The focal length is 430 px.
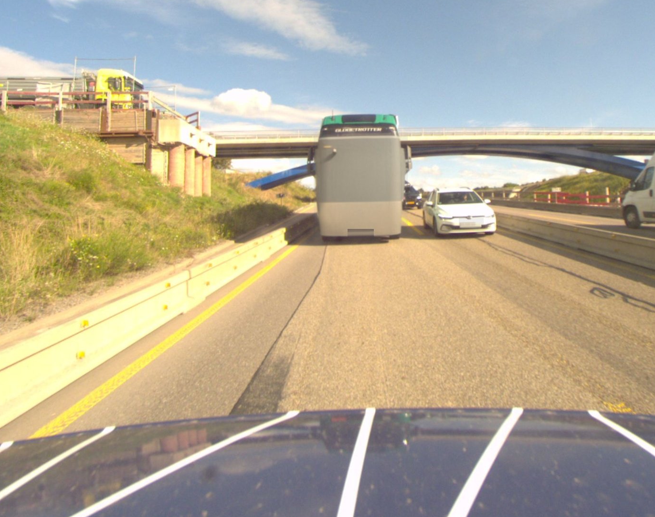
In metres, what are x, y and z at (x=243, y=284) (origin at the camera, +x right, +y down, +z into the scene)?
(-1.45, 0.43, 8.23)

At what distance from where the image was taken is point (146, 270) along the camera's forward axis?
8.37m

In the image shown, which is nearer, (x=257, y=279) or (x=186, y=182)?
(x=257, y=279)

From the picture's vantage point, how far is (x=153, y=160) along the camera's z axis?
24509 millimetres

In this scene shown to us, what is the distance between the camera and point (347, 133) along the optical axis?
11.6 metres

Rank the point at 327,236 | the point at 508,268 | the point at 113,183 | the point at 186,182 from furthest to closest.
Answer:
the point at 186,182 → the point at 113,183 → the point at 327,236 → the point at 508,268

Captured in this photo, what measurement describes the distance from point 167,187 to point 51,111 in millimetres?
8295

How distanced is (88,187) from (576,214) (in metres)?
23.5

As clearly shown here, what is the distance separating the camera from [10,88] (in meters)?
26.5

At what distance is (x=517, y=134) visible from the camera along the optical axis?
4898 centimetres

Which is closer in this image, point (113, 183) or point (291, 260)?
point (291, 260)

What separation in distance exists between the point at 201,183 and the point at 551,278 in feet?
80.1

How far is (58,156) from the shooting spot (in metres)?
18.0

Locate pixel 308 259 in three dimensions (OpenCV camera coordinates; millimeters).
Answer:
(-395, -21, 10739)

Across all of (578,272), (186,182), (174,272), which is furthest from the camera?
(186,182)

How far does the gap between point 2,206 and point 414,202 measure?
2236 cm

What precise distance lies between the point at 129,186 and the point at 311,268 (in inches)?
537

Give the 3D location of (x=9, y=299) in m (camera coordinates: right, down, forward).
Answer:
(-4.43, 0.51, 6.82)

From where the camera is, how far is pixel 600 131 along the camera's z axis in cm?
4828

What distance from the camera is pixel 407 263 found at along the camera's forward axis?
31.1 ft

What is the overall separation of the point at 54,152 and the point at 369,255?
1460cm

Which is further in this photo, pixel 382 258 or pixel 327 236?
pixel 327 236

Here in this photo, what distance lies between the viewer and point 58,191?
1516 cm
